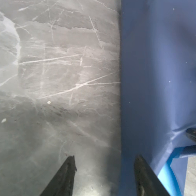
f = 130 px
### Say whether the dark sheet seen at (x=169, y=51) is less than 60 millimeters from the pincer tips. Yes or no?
No

